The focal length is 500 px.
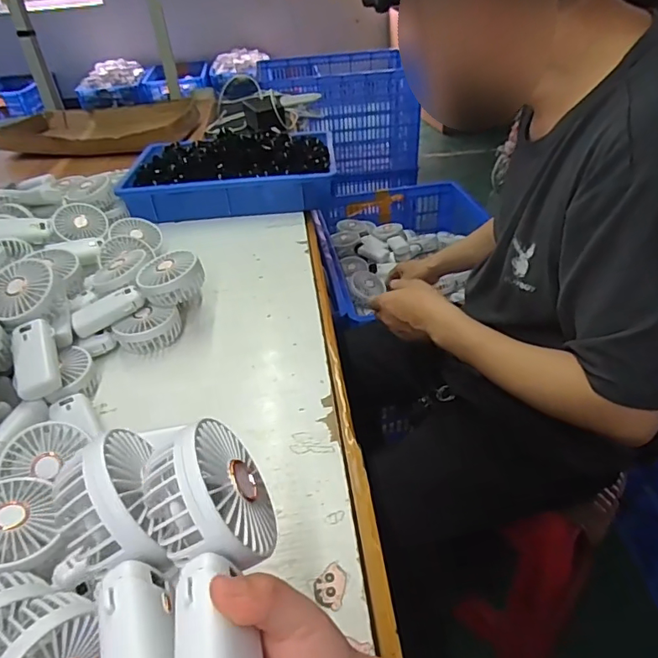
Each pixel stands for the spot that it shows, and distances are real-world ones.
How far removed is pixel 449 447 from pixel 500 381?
42.0 cm

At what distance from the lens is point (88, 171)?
1.252m

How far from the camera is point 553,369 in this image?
1.804 ft

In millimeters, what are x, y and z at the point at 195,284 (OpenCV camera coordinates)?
(-183, -60, 689)

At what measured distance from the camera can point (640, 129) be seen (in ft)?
1.422

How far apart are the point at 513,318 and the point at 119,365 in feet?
1.750

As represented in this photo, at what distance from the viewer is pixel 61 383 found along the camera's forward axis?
0.585m

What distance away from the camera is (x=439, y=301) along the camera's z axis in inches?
25.63

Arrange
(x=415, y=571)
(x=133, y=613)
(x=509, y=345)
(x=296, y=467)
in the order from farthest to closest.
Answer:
1. (x=415, y=571)
2. (x=509, y=345)
3. (x=296, y=467)
4. (x=133, y=613)

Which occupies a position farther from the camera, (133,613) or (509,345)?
(509,345)

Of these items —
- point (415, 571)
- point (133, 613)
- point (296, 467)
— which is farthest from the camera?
point (415, 571)

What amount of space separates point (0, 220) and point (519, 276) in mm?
846

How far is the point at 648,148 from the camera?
1.404ft

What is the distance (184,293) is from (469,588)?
0.747 metres

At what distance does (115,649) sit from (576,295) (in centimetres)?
49.6

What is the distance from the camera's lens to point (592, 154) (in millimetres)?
480

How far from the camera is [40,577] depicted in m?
0.396

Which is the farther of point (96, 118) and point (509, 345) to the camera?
point (96, 118)

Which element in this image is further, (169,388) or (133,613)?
(169,388)

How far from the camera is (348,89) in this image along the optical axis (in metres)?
1.885

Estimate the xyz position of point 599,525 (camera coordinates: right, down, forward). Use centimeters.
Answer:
(41.4, 30.1, 77.1)

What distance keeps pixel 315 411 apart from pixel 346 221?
958 mm

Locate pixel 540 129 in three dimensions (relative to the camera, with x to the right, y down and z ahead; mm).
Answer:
(252, -238, 602)
